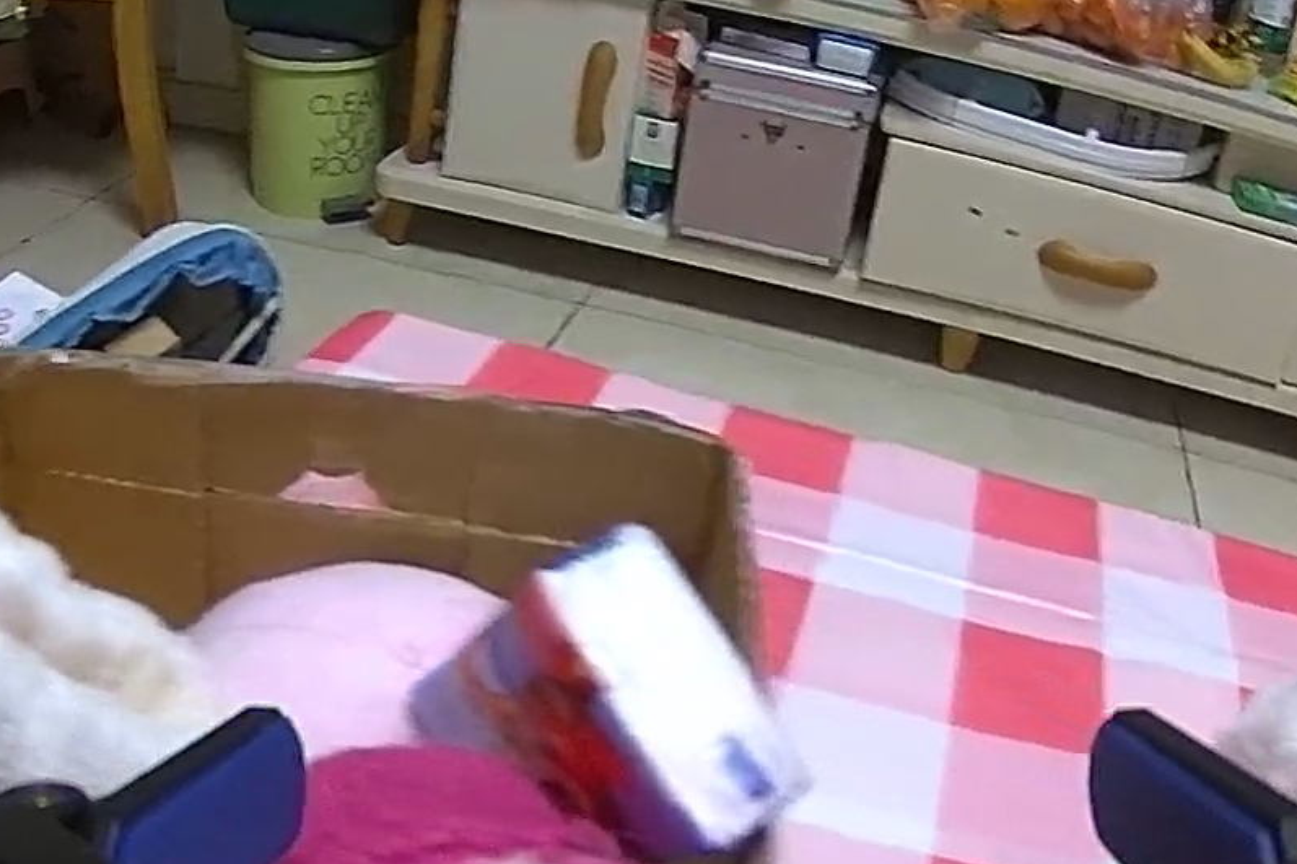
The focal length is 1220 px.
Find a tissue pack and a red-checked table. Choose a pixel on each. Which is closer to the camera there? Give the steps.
Tissue pack: at (643, 693), depth ≈ 16.9 cm
Red-checked table: at (1118, 597), depth ≈ 41.4 cm
Comparison: 16.9 < 41.4
Answer: tissue pack
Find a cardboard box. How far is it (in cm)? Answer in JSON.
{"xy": [419, 461], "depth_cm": 29.2}
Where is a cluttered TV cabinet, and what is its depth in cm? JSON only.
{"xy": [1035, 205], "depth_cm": 123.8}
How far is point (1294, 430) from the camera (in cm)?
136.6
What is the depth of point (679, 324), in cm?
136.6
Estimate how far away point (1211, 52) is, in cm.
117.0
